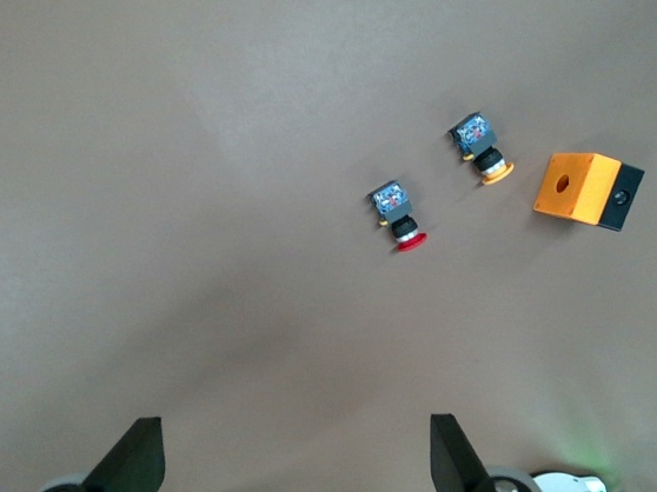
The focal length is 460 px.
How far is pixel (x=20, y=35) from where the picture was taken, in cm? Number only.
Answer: 45.0
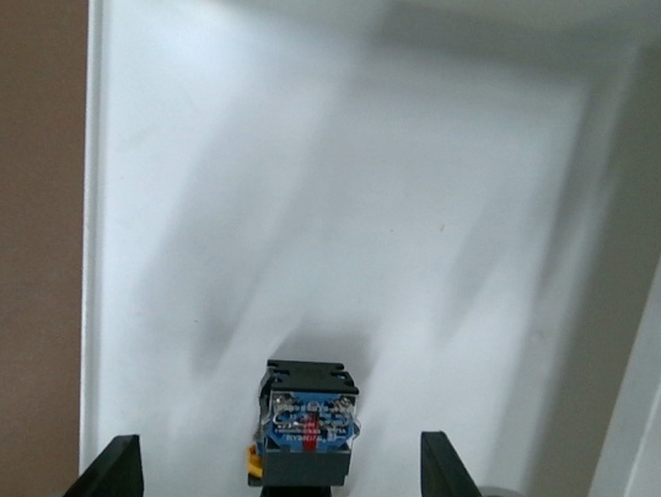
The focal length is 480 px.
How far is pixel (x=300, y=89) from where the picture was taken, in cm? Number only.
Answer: 17.7
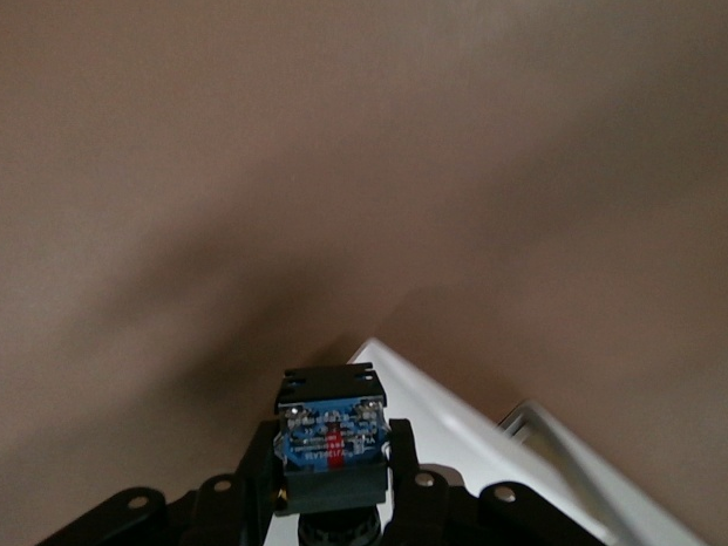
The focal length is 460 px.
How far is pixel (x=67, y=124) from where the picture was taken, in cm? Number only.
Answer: 32.0
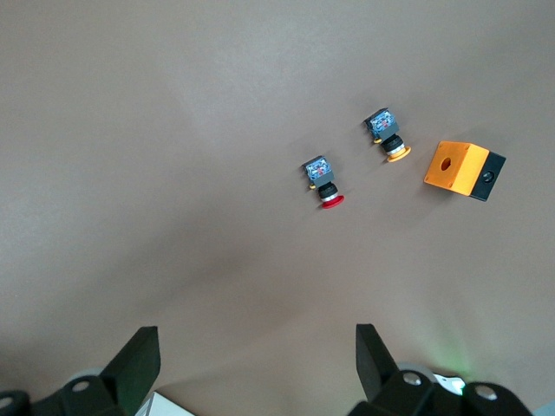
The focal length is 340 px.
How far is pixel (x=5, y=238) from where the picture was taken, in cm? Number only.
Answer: 49.1
